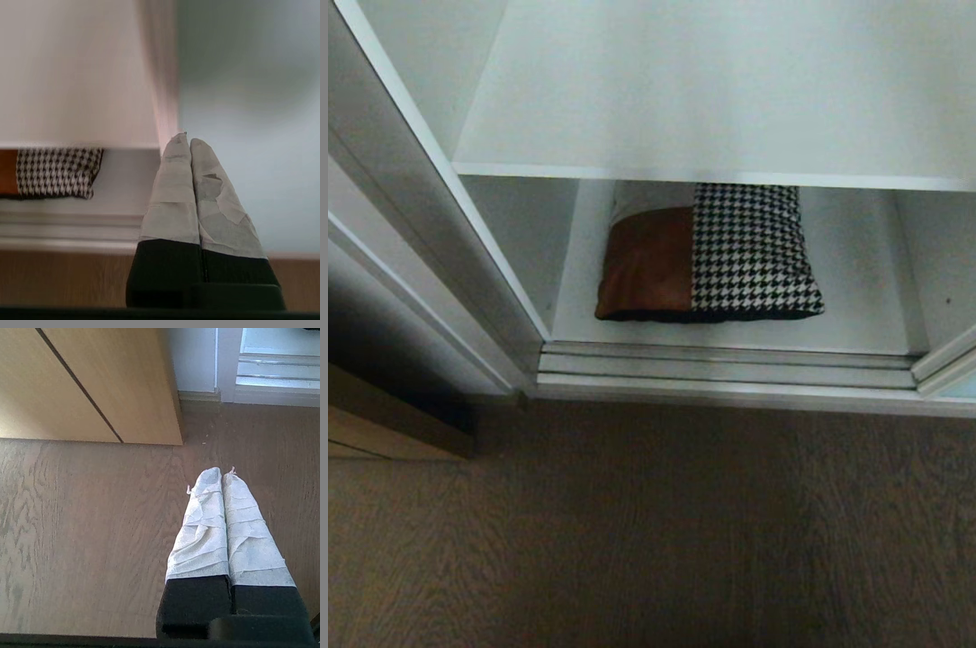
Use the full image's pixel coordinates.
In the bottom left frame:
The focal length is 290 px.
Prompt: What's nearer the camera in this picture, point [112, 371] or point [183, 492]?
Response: point [112, 371]

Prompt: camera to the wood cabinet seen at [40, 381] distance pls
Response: 20.4in

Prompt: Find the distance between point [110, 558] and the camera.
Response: 28.1in

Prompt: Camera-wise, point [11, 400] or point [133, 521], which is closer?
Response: point [11, 400]

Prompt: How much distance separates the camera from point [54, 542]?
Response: 29.3in

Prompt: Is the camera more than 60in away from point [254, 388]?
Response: no

